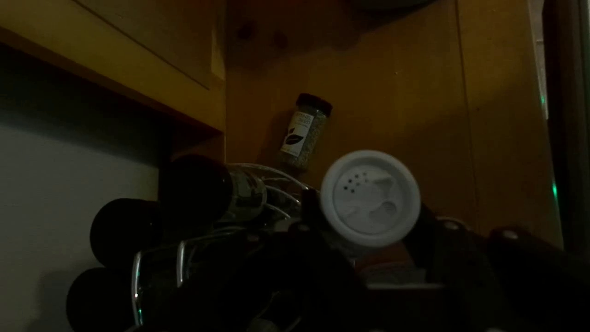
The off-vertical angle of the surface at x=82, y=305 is 89 degrees.
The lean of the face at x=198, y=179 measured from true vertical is 85 degrees.
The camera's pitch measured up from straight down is 15 degrees.
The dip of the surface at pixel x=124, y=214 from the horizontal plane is 4 degrees.
